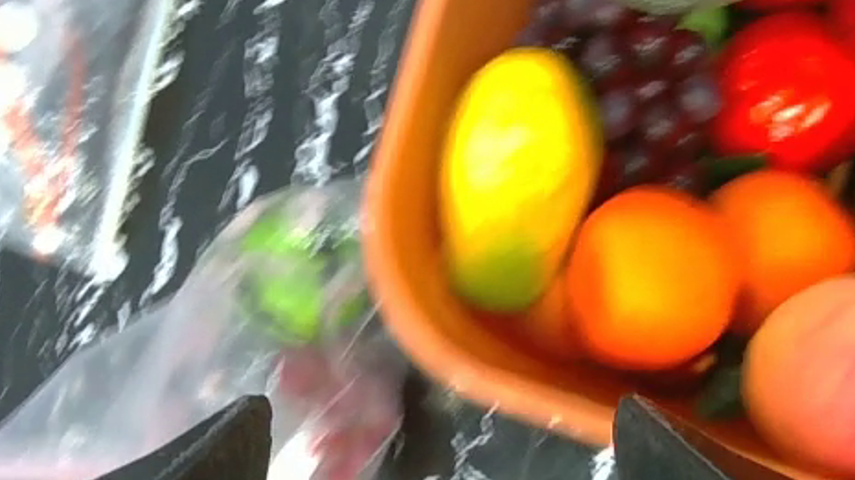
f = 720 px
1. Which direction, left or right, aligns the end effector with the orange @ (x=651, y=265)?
Right
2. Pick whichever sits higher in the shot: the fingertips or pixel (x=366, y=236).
Pixel (x=366, y=236)
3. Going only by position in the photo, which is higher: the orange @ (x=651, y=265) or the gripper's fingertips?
The orange @ (x=651, y=265)
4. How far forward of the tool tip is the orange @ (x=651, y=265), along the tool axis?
11.1 centimetres
